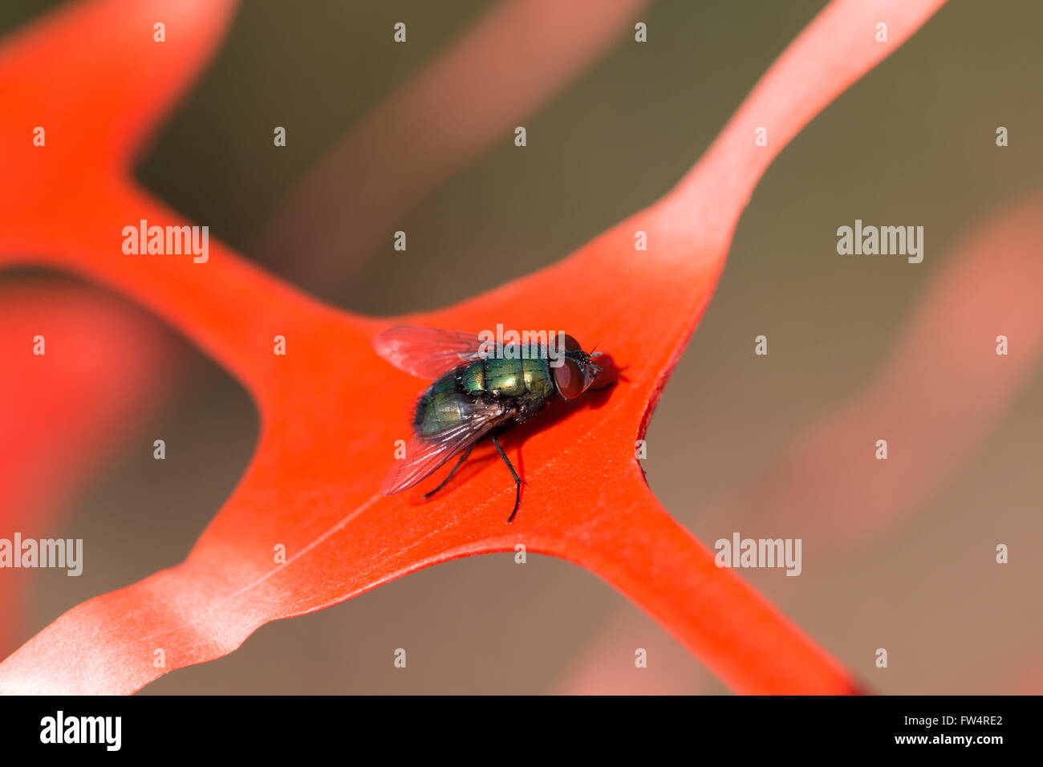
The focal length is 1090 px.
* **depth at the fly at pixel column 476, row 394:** 5 cm
